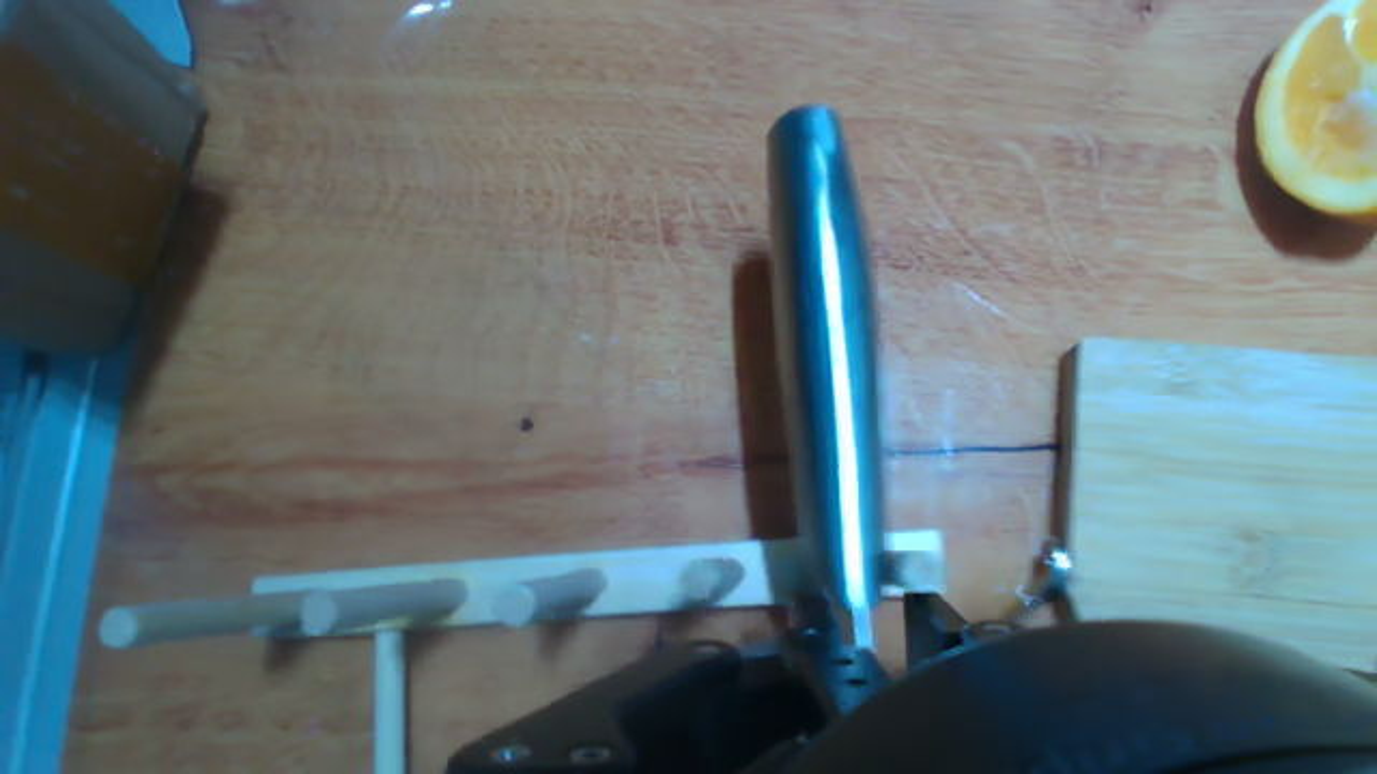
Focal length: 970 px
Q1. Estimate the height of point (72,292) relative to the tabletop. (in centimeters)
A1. 3.2 centimeters

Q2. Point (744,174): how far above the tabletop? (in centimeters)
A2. 0.0 centimeters

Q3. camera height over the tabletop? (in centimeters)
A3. 31.8 centimeters

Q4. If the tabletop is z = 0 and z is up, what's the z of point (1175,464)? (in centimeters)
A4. 1.9 centimeters

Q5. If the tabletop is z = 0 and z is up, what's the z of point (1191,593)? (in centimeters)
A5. 1.8 centimeters

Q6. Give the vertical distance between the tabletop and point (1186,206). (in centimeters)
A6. 0.0 centimeters

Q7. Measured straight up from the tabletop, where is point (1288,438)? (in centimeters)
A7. 1.9 centimeters

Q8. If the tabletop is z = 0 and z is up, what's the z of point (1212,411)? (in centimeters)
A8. 1.9 centimeters

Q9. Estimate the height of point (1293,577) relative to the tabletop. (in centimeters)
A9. 1.9 centimeters

